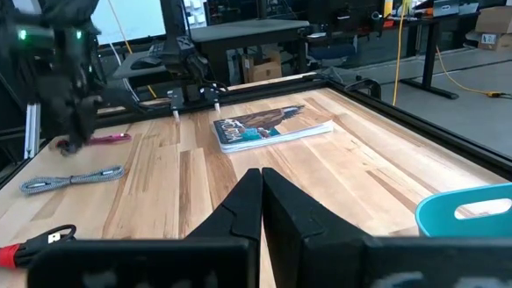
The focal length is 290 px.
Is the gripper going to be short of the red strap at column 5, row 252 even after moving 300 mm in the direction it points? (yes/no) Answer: No
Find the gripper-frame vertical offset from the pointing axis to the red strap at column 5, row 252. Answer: Shift 176 mm down.
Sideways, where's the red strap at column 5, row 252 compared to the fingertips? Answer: Looks like 260 mm left.
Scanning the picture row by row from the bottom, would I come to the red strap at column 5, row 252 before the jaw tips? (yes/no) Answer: Yes.
